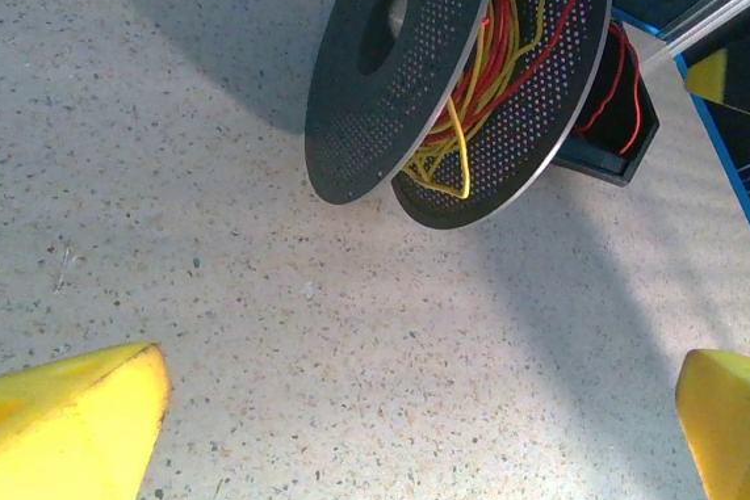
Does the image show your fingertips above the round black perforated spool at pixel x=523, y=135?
no

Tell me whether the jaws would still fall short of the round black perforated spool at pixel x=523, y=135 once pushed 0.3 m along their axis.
no

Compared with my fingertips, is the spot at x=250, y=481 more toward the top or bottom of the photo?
bottom

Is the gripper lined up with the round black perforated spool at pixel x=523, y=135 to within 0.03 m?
no

